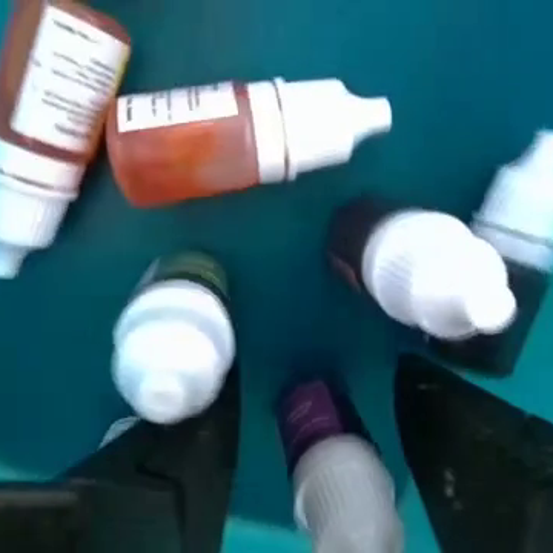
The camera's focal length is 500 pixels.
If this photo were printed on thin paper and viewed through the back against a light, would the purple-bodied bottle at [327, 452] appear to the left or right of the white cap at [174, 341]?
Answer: left
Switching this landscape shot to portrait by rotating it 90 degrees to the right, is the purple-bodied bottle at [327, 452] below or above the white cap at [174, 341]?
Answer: below
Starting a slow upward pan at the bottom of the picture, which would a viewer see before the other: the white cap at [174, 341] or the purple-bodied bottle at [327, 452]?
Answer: the purple-bodied bottle
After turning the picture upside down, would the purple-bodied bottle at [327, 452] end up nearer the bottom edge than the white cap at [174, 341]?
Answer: no
